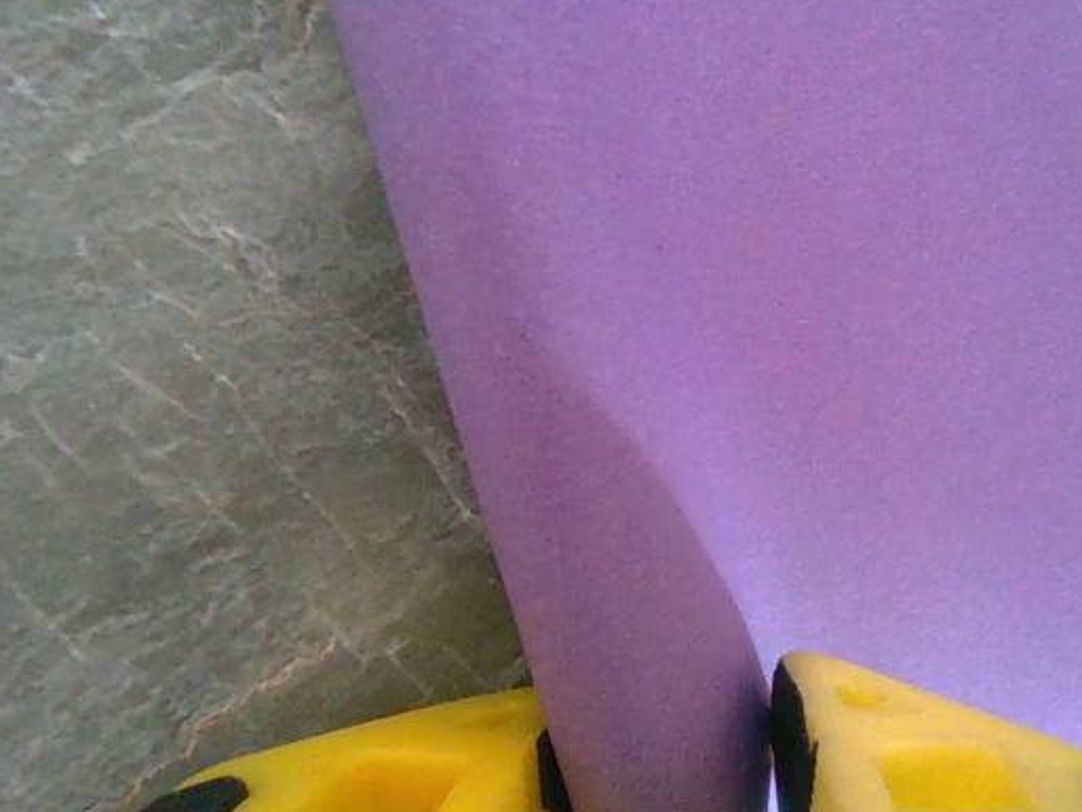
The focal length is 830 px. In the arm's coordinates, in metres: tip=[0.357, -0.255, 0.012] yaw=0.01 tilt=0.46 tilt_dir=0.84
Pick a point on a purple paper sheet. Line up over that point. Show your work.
Purple paper sheet: at (766, 169)
Where the gripper would land: (656, 699)
Error right in the image ≈ 0.012 m
Error up in the image ≈ 0.058 m
Image right, in the arm's axes = (cos(yaw), sin(yaw)) = (cos(0.01), sin(0.01)) = (1.000, 0.010)
Image up, in the arm's axes = (-sin(yaw), cos(yaw)) = (-0.010, 1.000)
Move = error right · image right + error up · image up = 0.012 · (1.000, 0.010) + 0.058 · (-0.010, 1.000) = (0.011, 0.058) m
New position = tip + move = (0.357, -0.255) + (0.011, 0.058) = (0.368, -0.197) m
Length of the move = √(0.011² + 0.058²) = 0.059 m
Lined up before the move (within 0.02 m)? 0.059 ≥ 0.02, so no
